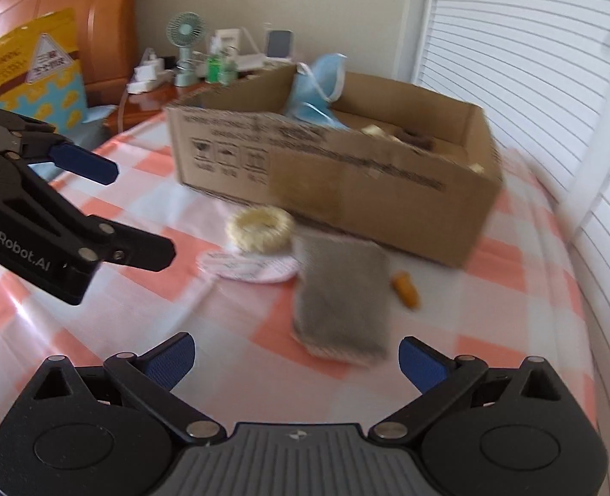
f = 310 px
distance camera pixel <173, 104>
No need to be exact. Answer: 23 cm
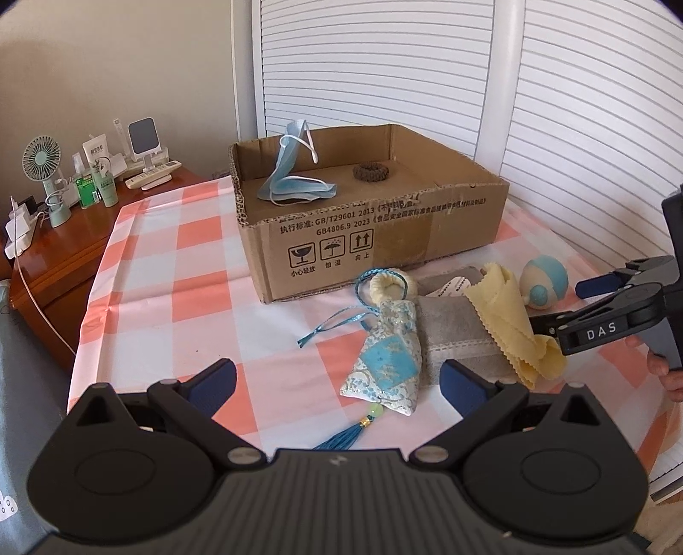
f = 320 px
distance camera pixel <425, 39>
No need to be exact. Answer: 44 cm
